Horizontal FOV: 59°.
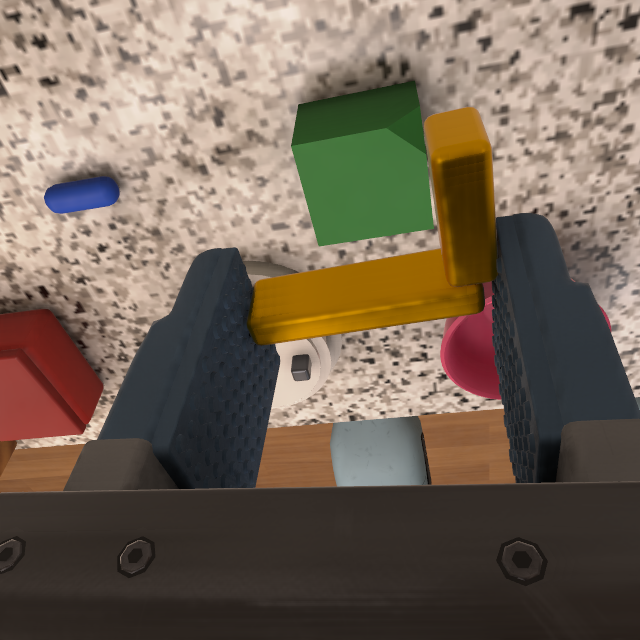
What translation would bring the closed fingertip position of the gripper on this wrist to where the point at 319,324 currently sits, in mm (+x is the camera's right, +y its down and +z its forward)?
(-12, 6, -11)

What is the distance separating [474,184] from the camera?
0.095m

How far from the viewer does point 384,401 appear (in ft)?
1.308

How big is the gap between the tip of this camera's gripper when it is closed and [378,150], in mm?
114

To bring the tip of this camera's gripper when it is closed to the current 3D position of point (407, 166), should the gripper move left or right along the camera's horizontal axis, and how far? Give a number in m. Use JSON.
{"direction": "right", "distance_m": 0.023}

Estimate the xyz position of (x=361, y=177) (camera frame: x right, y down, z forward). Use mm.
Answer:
(17, -59, 235)

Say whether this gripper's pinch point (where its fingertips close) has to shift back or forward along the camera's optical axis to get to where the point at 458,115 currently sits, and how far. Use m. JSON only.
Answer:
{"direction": "back", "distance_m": 0.032}

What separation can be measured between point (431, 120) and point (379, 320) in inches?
1.57

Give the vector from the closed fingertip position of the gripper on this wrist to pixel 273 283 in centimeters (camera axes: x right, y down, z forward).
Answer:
(-2.3, -0.3, -0.2)

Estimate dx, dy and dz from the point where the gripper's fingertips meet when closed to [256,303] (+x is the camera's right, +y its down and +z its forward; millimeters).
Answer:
(-26, 1, -6)

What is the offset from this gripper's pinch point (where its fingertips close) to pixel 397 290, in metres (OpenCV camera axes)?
(0.004, -0.001, -0.015)

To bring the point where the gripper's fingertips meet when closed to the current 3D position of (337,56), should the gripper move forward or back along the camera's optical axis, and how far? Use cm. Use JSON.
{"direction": "forward", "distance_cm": 11.0}

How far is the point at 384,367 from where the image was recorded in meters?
0.374

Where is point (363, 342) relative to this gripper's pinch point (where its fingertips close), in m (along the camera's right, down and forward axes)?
(0.015, 0.019, 0.228)

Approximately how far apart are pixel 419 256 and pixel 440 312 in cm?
1.4

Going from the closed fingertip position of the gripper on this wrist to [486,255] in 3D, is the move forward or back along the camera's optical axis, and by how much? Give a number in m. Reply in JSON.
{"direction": "back", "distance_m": 0.026}

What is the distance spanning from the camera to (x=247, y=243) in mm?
310

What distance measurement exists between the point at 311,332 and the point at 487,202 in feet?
0.147

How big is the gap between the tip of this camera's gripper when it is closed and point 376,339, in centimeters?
22.8

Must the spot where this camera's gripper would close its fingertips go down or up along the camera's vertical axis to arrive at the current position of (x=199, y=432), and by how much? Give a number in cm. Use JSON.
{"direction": "down", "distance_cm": 2.4}
